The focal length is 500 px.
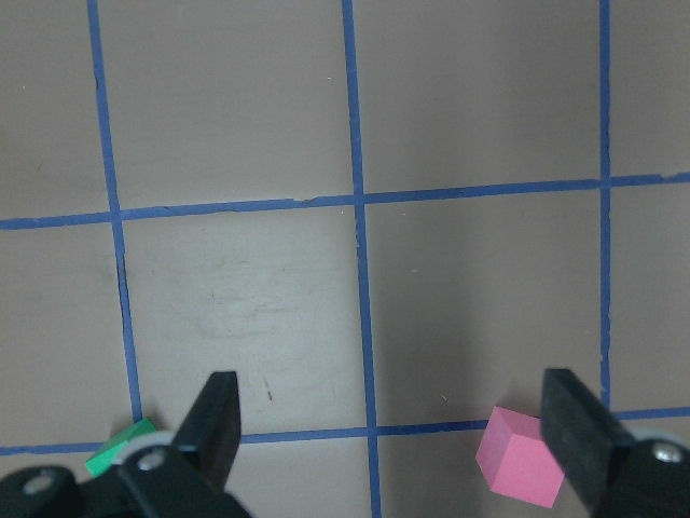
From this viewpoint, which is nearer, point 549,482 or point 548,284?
point 549,482

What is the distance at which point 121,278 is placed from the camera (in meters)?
0.499

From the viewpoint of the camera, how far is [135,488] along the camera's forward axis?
0.297 ft

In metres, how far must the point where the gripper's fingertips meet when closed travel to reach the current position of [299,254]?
0.346

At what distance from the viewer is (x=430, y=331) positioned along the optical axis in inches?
19.88

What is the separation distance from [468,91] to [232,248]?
0.273 metres

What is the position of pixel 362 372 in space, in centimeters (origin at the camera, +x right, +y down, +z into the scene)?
(0.9, 11.7, 51.0)

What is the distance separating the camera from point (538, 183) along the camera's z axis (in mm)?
488

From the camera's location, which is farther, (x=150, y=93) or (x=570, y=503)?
(x=570, y=503)

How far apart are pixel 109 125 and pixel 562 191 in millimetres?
440

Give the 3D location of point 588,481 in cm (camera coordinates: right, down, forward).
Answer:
(5.3, 5.1, 11.4)

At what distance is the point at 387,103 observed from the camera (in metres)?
0.480

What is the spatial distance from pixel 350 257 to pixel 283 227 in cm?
7.3

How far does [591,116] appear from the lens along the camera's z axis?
48.1 centimetres

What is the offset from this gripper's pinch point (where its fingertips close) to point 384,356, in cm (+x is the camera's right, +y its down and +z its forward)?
(1.9, 6.1, 34.9)

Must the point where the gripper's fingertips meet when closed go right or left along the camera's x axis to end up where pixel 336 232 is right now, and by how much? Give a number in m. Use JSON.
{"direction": "left", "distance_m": 0.028}

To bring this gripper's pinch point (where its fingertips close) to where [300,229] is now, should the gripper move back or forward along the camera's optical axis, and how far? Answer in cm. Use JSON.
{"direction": "forward", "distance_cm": 33.4}

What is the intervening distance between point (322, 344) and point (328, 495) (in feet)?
0.531

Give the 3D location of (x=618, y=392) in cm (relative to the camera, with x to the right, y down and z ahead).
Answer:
(26.9, 13.7, 51.3)

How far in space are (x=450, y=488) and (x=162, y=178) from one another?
42.7 centimetres

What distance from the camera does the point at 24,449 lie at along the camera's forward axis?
0.519 meters

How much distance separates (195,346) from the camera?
50.7 cm

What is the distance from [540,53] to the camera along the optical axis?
47.5 cm

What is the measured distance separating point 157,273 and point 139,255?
0.025m
